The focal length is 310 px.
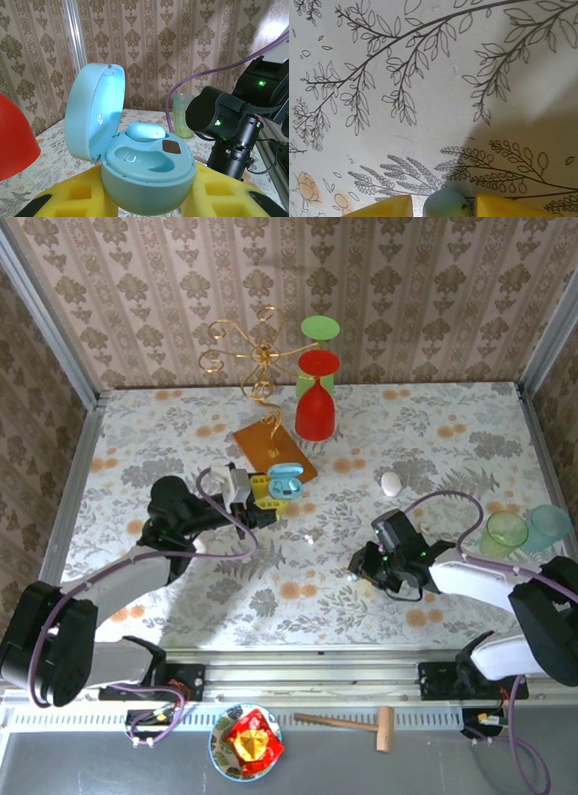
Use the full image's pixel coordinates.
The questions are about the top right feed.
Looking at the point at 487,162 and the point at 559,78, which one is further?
the point at 487,162

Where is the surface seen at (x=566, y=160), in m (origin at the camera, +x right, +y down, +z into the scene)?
(0.034, 0.013, 0.077)

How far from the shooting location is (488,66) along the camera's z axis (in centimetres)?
8.0

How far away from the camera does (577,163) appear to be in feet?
0.249

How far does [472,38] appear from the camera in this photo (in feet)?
0.262

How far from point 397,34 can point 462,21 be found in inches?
0.92

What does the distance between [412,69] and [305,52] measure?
55 mm

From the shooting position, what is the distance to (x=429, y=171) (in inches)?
4.19

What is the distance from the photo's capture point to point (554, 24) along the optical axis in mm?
67

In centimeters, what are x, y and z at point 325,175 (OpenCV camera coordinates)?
(-5.1, 3.2, 14.7)

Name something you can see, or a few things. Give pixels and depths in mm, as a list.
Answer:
- flowered tablecloth (539, 23): 69 mm

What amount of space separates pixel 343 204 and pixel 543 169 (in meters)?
0.100

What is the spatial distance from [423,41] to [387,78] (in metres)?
0.020

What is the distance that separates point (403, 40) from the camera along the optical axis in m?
0.093

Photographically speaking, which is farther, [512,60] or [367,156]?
[367,156]

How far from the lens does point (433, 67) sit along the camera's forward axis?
0.090 m

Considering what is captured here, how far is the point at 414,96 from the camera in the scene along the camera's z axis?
9.8cm

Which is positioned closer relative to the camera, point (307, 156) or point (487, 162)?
point (487, 162)
